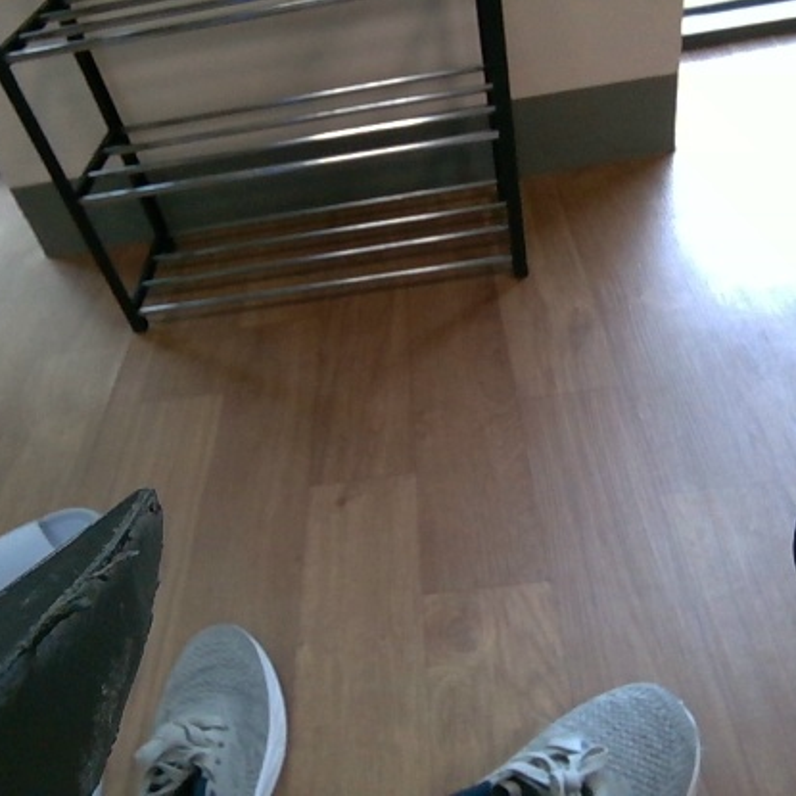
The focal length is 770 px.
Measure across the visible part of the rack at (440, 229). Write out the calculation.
Actual size ≈ 51.5 cm
Edge pixels: (11, 104), (506, 56)
Apparent size = sqrt((506 - 11)^2 + (104 - 56)^2) = 497 px
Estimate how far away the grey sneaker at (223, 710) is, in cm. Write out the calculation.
Actual size ≈ 9.0 cm
Edge pixels: (158, 710), (284, 710)
Apparent size = 284 - 158 = 126 px
Distance from the camera = focal length * actual size / apparent size = 770 * 9.0 / 126 = 55.0 cm
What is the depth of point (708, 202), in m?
0.989
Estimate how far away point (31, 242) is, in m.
1.179
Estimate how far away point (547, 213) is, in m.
1.027
